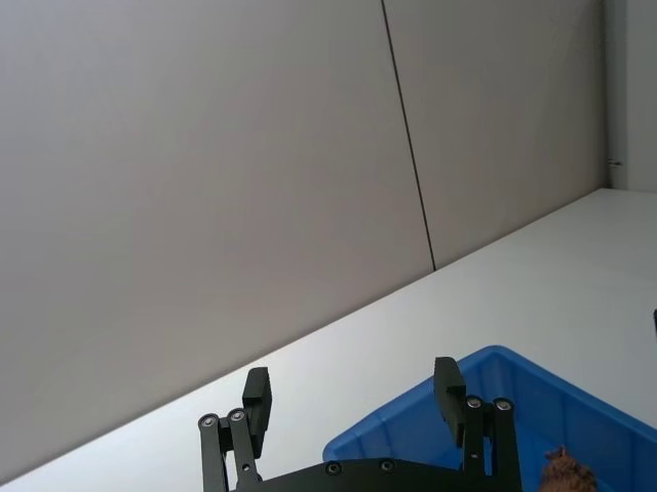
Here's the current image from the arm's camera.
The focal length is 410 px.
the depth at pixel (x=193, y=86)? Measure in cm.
~44.8 cm.
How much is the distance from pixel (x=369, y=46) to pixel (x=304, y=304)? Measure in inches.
~14.0 in.
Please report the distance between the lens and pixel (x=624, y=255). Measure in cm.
~55.6 cm.
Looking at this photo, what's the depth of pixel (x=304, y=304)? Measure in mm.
~560 mm.
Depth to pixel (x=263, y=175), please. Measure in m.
~0.499 m.
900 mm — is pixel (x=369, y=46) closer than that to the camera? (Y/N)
Y.
